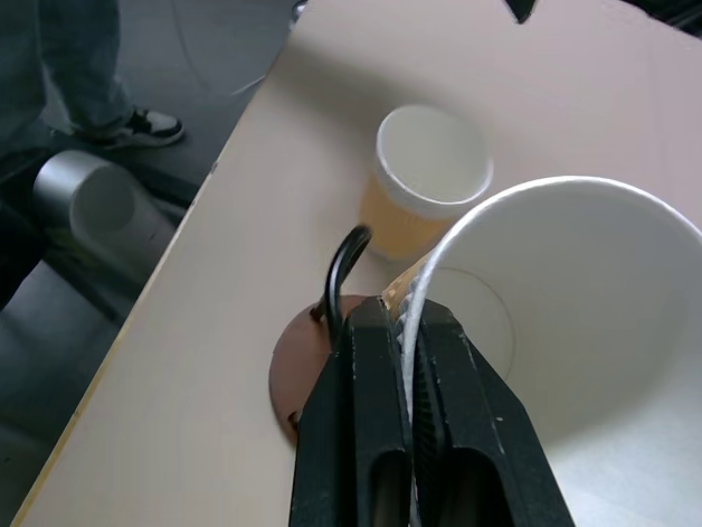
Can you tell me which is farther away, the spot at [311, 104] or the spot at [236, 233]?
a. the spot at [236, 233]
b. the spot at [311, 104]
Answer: b
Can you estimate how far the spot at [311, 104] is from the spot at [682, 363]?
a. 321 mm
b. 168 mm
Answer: a
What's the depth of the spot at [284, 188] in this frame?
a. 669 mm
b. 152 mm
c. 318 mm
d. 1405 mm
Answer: c
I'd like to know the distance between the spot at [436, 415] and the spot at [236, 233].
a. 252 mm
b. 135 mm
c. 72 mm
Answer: a
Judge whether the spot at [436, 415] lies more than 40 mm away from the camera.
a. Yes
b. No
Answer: a
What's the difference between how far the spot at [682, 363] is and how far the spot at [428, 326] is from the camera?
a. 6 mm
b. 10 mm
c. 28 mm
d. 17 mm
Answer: c
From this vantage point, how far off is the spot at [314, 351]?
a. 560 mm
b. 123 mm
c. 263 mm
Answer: c
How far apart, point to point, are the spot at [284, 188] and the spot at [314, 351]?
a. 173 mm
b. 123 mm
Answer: b
